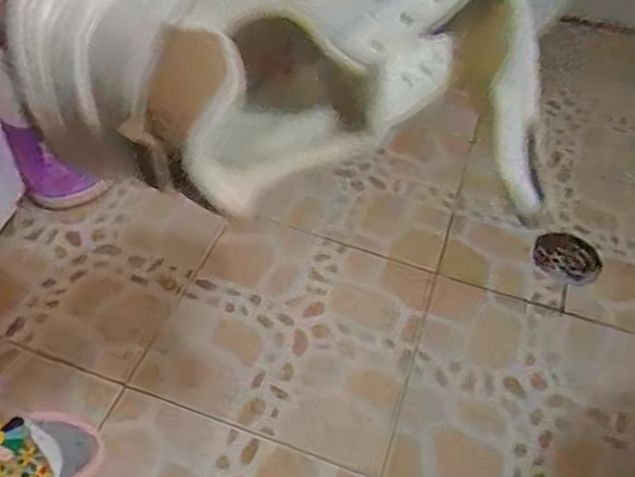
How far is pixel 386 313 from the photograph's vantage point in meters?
0.741

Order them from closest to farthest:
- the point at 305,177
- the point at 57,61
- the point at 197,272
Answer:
the point at 57,61 < the point at 197,272 < the point at 305,177

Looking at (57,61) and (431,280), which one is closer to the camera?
(57,61)

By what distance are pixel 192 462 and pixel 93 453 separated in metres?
0.102

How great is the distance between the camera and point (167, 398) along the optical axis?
2.158 ft

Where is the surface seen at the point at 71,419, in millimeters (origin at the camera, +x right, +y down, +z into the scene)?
(-258, 189, 617)

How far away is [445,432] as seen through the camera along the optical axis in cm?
65.1

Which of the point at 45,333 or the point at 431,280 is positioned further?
the point at 431,280

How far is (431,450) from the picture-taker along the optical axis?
2.097ft

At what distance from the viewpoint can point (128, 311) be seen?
2.379 feet

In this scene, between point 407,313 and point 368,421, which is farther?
point 407,313

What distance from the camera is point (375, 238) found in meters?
0.828

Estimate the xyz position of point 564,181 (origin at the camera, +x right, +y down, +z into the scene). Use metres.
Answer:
(0.380, -0.088, 0.908)

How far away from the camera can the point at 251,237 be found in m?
0.803

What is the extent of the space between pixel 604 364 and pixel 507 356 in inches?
4.60

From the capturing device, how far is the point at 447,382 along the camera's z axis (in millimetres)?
691

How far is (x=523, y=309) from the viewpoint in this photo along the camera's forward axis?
758mm

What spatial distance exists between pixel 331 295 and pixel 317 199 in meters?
0.161

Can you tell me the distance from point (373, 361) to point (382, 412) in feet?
0.203

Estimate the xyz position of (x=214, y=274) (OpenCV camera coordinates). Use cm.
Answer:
(-13.3, 4.7, 76.4)

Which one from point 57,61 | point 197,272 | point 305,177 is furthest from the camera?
point 305,177

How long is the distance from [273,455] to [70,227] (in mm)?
416

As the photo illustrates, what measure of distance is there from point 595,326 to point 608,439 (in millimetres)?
152
